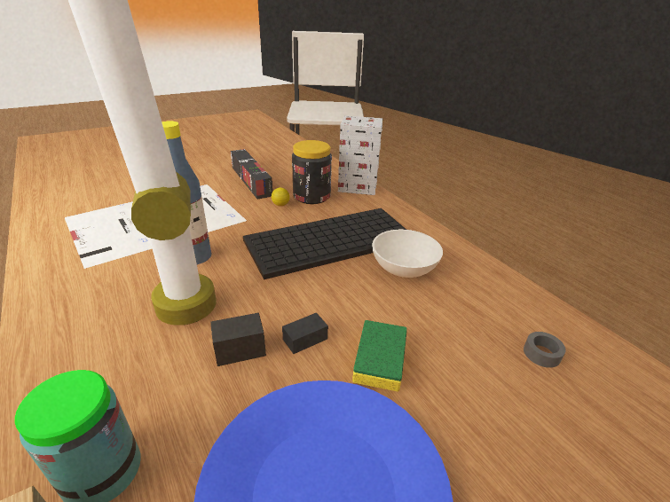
Question: i need the depth for the bowl at (406, 252)
Round it.
Answer: 29 inches.

Question: Can you tell if the jar at (311, 171) is more than 50 inches away from the camera? Answer yes or no.
Answer: No.

Question: From where this photo was taken, how far away is the point at (302, 322)? Round it.
Answer: 22 inches.

Question: Tell me the distance from the viewpoint to the box at (252, 174). Round it.
Answer: 36 inches.

Question: Compare the point at (401, 396) with the point at (72, 207): which one is closer to the camera?
Answer: The point at (401, 396).

Question: What's the spatial distance between the box at (252, 174) and the jar at (311, 171)? Round it.
Answer: 6 inches.

Question: From the camera, how far is the ball at (280, 197)? Round it.
Answer: 34 inches.

Question: How far away from the viewer does the point at (314, 236) sit? Round it.
Answer: 30 inches.

